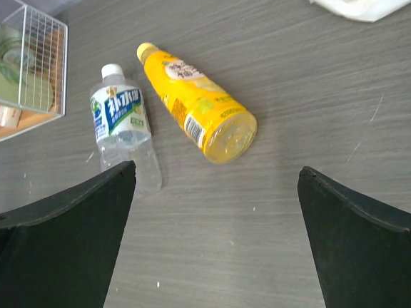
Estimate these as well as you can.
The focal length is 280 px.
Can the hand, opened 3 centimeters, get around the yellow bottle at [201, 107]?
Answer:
No.
